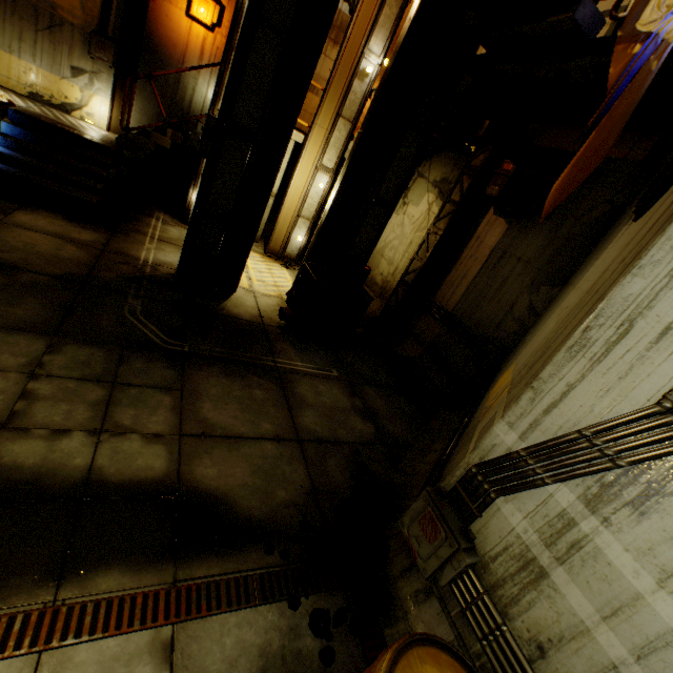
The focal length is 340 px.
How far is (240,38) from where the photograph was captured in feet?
16.5

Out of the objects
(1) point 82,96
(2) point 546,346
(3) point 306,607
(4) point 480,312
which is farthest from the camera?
(1) point 82,96

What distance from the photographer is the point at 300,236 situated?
11.2 m

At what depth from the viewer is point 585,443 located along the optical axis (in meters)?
2.32

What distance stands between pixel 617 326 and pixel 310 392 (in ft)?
13.7

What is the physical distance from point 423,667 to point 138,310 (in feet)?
18.2

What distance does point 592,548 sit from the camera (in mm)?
2203

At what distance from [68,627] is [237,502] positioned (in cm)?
146

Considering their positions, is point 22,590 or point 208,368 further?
point 208,368

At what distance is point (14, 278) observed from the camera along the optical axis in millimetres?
4754

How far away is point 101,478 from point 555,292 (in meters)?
7.14

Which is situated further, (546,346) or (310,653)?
(546,346)

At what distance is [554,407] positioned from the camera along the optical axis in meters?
2.56

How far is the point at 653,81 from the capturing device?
420 cm

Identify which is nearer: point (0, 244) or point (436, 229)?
point (0, 244)

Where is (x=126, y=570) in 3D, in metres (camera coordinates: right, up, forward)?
(-1.61, -1.80, 2.59)

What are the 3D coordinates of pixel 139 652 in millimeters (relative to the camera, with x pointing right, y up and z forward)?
(-1323, -2120, 2258)

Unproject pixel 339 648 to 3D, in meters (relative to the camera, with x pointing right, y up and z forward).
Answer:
(0.02, -2.57, 2.78)

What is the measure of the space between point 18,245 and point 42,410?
3.76 metres

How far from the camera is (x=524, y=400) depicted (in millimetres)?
2768

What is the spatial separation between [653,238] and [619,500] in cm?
179

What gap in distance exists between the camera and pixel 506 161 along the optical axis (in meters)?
7.15

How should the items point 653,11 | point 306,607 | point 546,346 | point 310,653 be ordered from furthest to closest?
1. point 653,11
2. point 546,346
3. point 306,607
4. point 310,653
